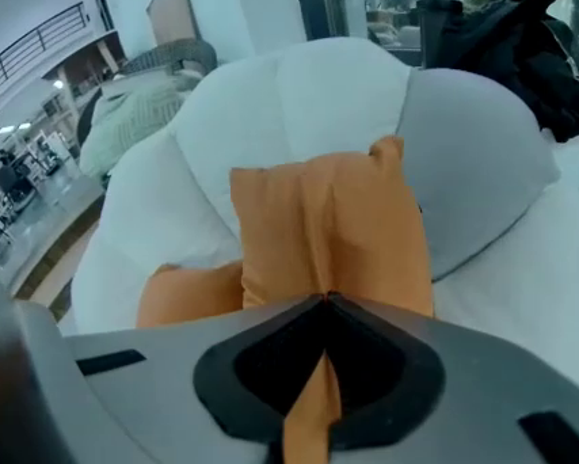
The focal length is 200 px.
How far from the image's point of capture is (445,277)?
251 millimetres

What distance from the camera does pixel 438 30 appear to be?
0.639 ft

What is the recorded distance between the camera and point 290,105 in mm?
307

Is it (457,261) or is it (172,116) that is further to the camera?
(172,116)

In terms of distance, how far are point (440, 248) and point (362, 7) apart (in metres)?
1.053

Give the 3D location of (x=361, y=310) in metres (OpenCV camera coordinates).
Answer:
(0.033, 0.038, 0.093)

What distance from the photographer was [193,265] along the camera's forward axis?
378 mm

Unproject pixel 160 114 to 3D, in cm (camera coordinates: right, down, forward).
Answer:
(-29.9, -24.5, 38.4)

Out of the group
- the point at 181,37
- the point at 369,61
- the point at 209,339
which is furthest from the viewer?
the point at 181,37

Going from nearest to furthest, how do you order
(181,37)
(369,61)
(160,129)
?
(369,61) < (160,129) < (181,37)

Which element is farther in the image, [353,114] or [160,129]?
[160,129]

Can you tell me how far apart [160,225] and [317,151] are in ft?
1.033

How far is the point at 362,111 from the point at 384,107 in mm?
35

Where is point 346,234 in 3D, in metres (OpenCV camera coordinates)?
(0.034, 0.002, 0.120)

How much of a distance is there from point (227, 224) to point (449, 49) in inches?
20.57

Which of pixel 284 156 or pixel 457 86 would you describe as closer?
pixel 457 86

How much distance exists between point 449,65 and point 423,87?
0.082 metres

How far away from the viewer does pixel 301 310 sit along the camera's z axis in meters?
0.100

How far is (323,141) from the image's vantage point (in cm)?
30.5

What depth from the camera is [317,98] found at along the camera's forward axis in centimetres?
28.5

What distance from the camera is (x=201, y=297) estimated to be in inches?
10.32

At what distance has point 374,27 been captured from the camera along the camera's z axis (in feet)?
1.916

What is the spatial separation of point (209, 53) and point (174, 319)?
69.7 centimetres
